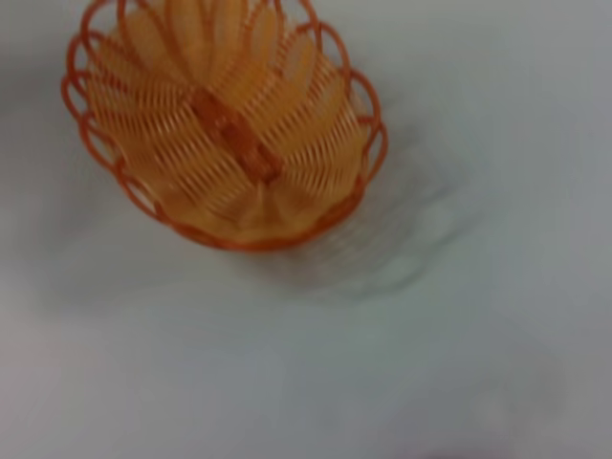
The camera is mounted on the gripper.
At what distance from the camera does the spot at pixel (532, 180) appear? In mm, please.
Answer: About 287 millimetres.
what is distance of the spot at pixel (480, 369) to the camera
In mm, please.
Answer: I'd say 248 millimetres.
How far away from the viewer does the spot at pixel (190, 106) sit? In mm, please.
Answer: About 323 millimetres.
Determine whether the spot at pixel (76, 289) is positioned at a distance of less than 140 millimetres from the camera.
Answer: no
